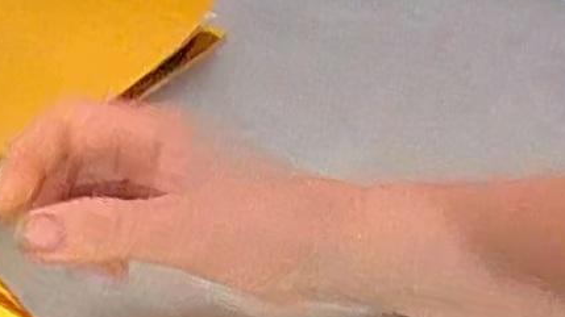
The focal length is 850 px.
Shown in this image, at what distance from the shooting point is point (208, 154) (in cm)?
30.9

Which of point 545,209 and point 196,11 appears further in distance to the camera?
point 196,11

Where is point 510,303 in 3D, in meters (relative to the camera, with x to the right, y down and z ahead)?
(0.085, 0.054, 0.329)

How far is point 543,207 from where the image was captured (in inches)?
12.89

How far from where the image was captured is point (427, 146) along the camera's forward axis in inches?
22.53

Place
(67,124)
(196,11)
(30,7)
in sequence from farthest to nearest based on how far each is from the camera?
(30,7) → (196,11) → (67,124)

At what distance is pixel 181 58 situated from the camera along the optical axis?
0.538 meters

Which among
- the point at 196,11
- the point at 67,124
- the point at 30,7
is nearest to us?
the point at 67,124

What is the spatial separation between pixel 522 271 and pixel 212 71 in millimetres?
278

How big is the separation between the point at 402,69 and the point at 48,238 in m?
0.331

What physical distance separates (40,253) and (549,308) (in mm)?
188

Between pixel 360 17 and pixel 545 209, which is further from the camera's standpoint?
pixel 360 17

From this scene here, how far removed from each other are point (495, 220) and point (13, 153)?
0.179m

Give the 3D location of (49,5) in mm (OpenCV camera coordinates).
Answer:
(-166, -109, 587)

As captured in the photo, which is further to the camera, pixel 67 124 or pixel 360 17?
pixel 360 17

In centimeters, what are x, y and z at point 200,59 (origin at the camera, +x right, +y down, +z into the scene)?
(-5.3, -6.4, 54.5)

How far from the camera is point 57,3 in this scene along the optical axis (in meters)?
0.584

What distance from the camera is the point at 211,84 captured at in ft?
1.807

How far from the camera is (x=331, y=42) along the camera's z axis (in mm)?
557

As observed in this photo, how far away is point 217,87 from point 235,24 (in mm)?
43

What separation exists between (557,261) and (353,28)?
0.869 ft

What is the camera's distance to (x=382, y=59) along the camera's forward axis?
1.829 ft

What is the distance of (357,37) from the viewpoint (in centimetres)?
55.3
